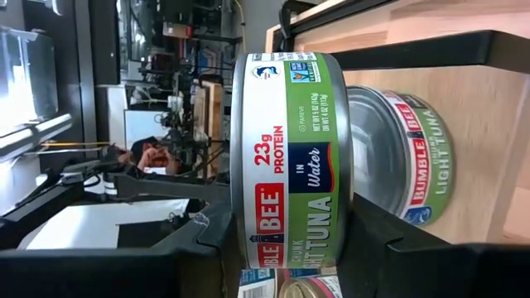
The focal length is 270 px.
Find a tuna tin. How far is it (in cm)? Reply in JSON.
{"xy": [402, 140], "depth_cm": 11.9}
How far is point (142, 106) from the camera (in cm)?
415.5
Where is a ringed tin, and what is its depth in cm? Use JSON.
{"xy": [291, 152], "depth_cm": 7.2}
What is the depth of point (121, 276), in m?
0.034
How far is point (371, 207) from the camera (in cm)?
7.9
